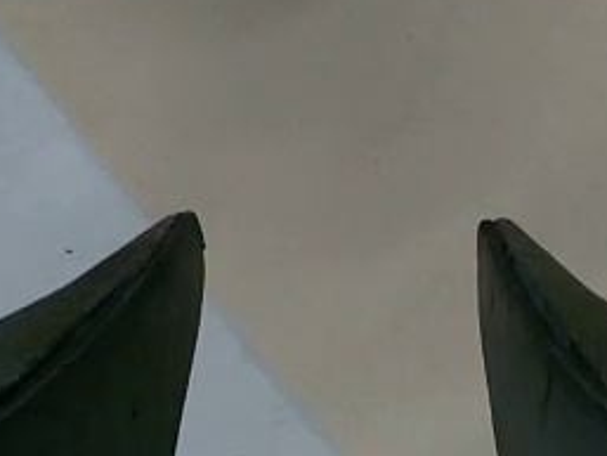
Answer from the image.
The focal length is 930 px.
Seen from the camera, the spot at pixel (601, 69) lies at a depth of 22 cm.
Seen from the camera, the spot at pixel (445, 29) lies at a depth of 21 cm.
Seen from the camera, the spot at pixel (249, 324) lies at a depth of 26 cm.
